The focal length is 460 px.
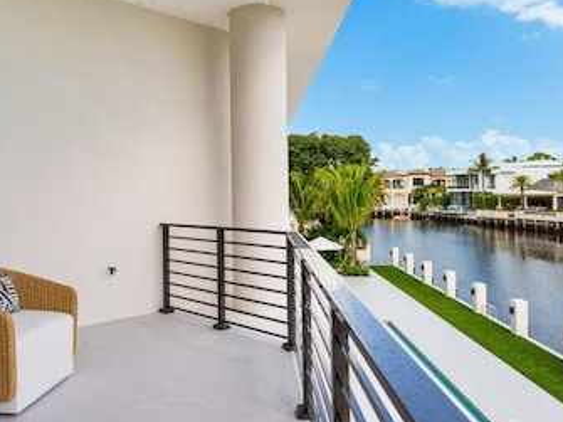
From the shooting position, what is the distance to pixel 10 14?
342 cm

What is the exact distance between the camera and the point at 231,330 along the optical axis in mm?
3977

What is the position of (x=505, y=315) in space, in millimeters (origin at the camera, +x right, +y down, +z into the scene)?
(9047, 4209, 20838)

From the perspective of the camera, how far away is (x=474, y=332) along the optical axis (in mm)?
14864

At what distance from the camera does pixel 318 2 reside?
4.50 metres

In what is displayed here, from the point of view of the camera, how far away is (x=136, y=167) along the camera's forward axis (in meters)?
4.34

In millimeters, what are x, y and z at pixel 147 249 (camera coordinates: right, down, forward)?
(-1341, 373, 4455)

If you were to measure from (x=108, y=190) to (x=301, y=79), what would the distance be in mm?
4972

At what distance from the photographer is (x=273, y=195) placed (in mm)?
4585

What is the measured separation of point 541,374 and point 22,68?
1299 cm

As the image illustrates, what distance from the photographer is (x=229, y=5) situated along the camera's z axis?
436 centimetres

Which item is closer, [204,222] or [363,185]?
[204,222]

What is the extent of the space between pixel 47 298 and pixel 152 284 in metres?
1.60

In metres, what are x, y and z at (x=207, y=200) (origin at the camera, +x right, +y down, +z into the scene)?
(-0.83, -0.12, 4.96)

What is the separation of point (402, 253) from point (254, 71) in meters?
28.5

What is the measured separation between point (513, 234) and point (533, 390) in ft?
83.4

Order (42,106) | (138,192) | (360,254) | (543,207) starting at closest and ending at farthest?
(42,106) → (138,192) → (360,254) → (543,207)

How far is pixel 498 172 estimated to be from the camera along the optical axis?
4181 cm

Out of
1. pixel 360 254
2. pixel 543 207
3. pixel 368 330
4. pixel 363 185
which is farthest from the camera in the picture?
pixel 543 207

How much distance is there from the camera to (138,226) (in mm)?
4377

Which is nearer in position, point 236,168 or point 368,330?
point 368,330

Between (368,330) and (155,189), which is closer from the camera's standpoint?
(368,330)

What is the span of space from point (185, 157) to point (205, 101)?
0.67 metres
